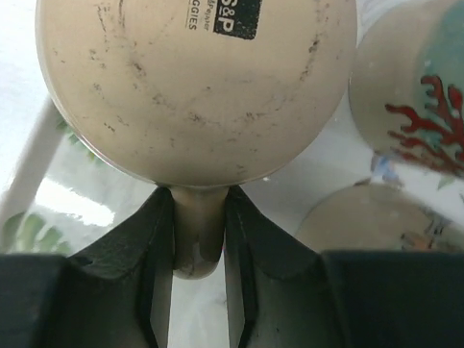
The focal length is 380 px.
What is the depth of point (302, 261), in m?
0.073
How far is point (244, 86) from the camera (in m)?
0.088
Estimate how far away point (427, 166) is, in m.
0.174
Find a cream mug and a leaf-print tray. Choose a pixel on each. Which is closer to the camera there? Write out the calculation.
Cream mug: pixel (197, 35), depth ~ 8.3 cm
Leaf-print tray: pixel (65, 198), depth ~ 19.9 cm
Depths: 8.3 < 19.9
Closer to the camera: cream mug
